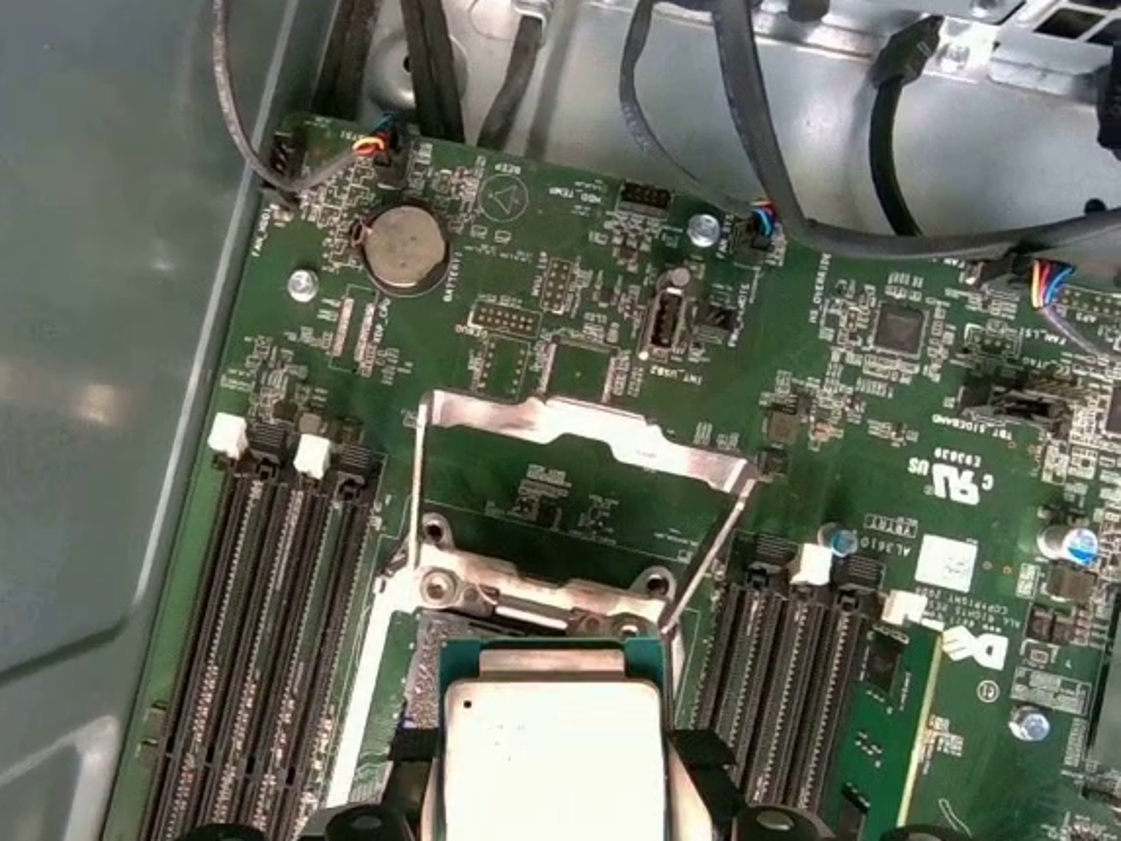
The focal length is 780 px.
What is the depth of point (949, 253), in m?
0.184
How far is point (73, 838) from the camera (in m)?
0.185
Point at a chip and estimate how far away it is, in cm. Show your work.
Pixel: (900, 323)
Edges: (894, 353), (904, 307)
Size in pixels = √((904 − 894)² + (353 − 307)²) = 47 px
Physical size ≈ 1.2 cm
Depth = focal length × physical size / size in pixels = 780 × 1.2 / 47 = 19.9 cm
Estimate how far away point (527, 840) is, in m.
0.133
